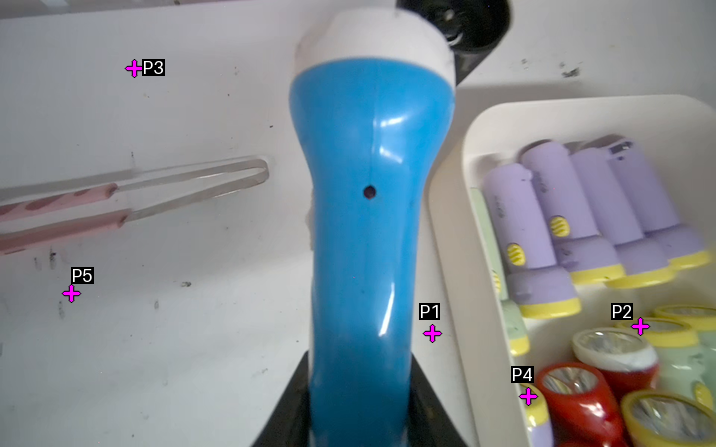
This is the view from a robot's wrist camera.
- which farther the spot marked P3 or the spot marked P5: the spot marked P3
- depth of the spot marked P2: 223 mm
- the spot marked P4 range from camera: 178 mm
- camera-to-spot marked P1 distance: 215 mm
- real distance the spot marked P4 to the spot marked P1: 73 mm
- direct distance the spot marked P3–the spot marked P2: 510 mm
